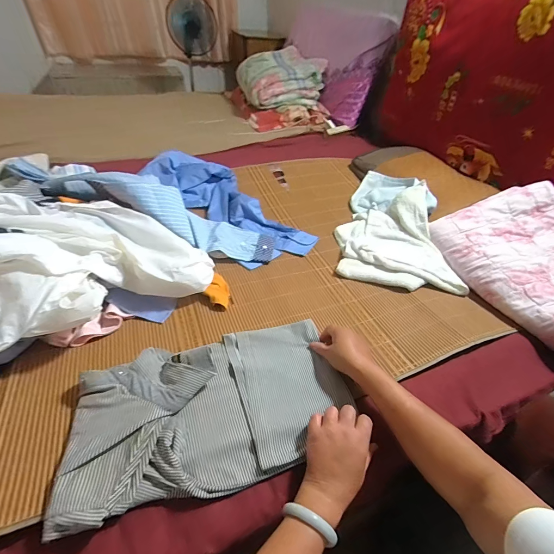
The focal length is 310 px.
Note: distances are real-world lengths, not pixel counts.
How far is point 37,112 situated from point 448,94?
1728mm

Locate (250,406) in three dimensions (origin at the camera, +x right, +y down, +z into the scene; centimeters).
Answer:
(-4.2, 21.0, 49.8)

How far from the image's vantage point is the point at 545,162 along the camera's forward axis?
866 mm

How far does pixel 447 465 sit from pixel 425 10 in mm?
1515

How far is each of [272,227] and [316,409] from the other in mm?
591

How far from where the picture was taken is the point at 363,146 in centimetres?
147.0

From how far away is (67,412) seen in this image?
507mm

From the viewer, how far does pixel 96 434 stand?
458mm

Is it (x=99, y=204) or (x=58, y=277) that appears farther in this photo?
(x=99, y=204)

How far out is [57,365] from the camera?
1.877 feet

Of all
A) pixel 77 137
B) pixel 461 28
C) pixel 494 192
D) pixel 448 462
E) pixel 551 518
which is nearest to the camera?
pixel 551 518

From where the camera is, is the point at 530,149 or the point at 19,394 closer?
the point at 19,394

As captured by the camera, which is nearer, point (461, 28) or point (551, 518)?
point (551, 518)

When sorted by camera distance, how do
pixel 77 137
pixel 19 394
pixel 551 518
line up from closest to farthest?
pixel 551 518
pixel 19 394
pixel 77 137

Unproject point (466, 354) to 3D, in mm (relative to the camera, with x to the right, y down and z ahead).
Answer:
(377, 155, 583)

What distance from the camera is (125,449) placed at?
44.1 centimetres

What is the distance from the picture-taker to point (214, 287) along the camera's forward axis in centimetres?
71.5

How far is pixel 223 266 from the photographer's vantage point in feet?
2.644

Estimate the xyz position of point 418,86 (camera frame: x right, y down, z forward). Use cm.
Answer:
(57.3, -75.5, 128.0)

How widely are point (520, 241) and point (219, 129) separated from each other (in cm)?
149.8

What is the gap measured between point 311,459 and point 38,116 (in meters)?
1.823

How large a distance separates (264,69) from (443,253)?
1.520 m

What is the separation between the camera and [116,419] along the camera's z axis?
0.474 m
